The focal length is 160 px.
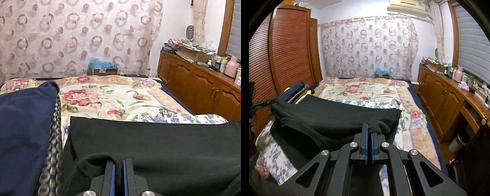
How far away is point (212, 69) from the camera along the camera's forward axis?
1.560 metres

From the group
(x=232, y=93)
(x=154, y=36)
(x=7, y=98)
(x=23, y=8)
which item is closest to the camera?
(x=7, y=98)

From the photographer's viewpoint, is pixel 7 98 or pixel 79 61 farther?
pixel 79 61

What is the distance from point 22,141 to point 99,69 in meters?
1.765

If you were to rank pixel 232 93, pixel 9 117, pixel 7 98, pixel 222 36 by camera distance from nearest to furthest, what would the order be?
pixel 9 117 → pixel 7 98 → pixel 232 93 → pixel 222 36

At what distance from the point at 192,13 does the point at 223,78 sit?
1.253 meters

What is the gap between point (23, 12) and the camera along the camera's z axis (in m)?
1.433

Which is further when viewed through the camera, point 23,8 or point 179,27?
point 179,27

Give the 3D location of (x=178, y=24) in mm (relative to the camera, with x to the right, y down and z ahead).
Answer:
(841, -1132, 2122)

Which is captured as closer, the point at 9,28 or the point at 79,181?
the point at 79,181

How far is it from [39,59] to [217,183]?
2034 millimetres

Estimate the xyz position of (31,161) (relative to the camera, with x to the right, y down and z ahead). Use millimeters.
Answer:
(-114, 76, 170)

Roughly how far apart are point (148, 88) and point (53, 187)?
1304 millimetres

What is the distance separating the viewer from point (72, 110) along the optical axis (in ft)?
2.957

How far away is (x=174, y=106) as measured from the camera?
3.719 feet

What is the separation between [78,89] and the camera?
3.891 feet

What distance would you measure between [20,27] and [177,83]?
6.694 ft

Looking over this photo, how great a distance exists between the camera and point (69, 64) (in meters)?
1.922

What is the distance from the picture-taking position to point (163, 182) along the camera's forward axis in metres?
0.152

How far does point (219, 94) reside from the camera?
1.342 meters

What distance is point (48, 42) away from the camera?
1715mm

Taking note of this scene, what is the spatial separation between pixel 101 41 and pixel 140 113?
1309 mm

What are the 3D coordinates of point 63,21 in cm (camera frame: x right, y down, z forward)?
(-65.7, -93.2, 167.2)
